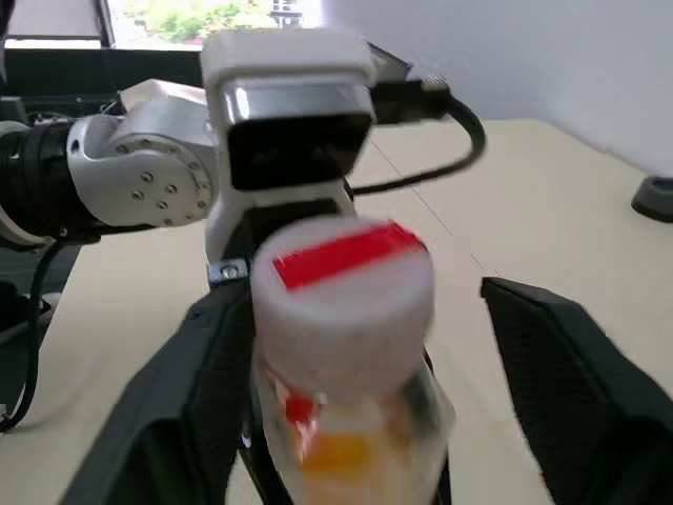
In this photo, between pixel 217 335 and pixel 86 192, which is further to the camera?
pixel 86 192

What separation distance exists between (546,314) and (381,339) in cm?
3.2

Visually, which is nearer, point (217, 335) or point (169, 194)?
point (217, 335)

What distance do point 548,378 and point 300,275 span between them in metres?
0.05

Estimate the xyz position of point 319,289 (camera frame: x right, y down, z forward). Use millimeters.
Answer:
(-3, 8, 88)

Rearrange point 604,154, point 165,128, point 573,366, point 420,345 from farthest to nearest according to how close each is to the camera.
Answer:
point 604,154, point 165,128, point 420,345, point 573,366

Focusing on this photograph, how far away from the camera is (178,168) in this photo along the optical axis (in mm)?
190

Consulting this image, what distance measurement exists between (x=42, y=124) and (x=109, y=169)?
0.06 metres

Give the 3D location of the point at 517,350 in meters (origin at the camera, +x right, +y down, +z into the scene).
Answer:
(0.039, 0.021, 0.086)

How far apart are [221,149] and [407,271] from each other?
0.192ft

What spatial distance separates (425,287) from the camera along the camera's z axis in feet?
0.31

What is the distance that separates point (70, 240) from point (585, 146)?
2.716 feet

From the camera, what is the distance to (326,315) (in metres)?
0.08

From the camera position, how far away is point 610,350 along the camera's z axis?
69 mm

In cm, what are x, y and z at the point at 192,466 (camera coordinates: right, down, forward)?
(-2.1, 3.3, 6.3)

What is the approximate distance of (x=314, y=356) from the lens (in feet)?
0.28

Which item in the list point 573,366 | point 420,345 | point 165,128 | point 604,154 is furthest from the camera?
point 604,154

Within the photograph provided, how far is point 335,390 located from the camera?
91 mm

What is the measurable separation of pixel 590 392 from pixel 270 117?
8.5 cm

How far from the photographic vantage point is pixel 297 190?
133 millimetres

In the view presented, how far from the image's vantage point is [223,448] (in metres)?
0.07

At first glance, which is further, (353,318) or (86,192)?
(86,192)

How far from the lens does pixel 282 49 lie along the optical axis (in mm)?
105
